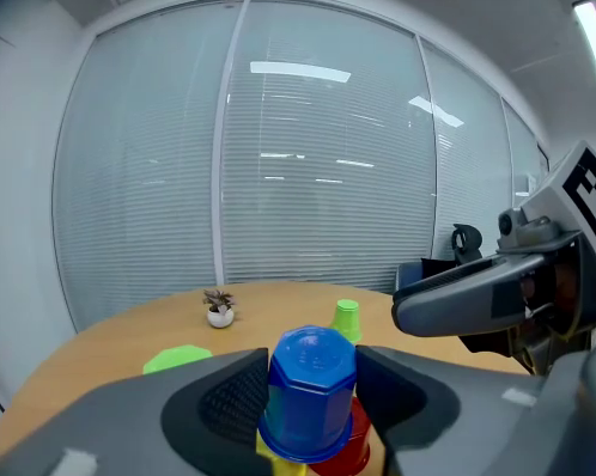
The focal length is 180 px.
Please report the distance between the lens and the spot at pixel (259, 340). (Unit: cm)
Depth: 33.6 centimeters.
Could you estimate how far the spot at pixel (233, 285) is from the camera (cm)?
Roughly 68.7 centimeters.
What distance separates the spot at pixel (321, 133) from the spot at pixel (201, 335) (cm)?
The distance is about 84.7 centimeters.
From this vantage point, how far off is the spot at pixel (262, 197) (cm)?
The depth is 74.4 centimeters.
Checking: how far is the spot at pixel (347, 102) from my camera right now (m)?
The spot at pixel (347, 102) sits about 0.750 meters away.
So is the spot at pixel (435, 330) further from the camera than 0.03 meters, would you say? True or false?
True.
